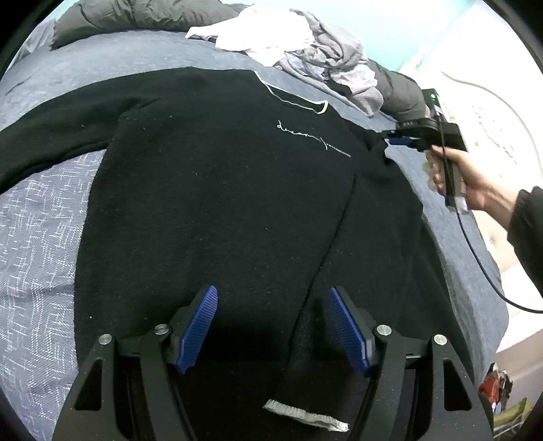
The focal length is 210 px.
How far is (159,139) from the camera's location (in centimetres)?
14.0

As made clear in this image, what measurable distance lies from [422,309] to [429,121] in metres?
0.278

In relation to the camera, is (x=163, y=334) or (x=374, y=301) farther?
(x=374, y=301)

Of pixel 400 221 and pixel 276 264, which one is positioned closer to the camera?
pixel 276 264

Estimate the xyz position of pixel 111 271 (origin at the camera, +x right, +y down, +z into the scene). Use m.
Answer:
(-0.090, 0.022, 0.090)

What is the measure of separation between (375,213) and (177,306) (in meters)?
0.230

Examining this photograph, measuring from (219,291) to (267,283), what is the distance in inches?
1.27

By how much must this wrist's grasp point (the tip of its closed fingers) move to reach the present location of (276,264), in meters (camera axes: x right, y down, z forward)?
(0.003, -0.012, 0.010)

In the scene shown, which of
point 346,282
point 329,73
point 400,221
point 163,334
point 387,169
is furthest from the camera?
point 329,73

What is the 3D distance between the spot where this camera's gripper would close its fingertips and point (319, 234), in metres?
0.067

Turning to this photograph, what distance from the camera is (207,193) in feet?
0.467

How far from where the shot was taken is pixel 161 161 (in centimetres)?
13.3

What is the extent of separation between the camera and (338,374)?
114 mm

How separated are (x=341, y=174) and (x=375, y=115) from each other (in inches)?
27.40

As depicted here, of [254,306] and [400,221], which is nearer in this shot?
[254,306]

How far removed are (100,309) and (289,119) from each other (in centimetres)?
30.3

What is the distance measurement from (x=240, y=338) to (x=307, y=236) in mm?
94

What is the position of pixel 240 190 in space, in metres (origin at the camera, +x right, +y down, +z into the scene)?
(-0.024, -0.032, 0.158)

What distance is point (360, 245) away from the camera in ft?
0.620

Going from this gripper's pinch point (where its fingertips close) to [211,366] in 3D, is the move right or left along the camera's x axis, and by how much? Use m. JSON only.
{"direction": "left", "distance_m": 0.032}

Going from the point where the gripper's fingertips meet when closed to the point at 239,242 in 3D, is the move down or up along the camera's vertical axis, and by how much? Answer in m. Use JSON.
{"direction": "up", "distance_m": 0.027}

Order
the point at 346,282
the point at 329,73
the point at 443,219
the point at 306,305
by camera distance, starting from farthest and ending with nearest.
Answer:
the point at 329,73
the point at 443,219
the point at 346,282
the point at 306,305

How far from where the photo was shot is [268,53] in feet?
1.502

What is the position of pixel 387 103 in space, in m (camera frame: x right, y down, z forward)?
(0.535, -0.592, 0.729)

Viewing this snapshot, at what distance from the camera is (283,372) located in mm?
104

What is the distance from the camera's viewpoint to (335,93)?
523 millimetres

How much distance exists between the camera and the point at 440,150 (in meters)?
0.244
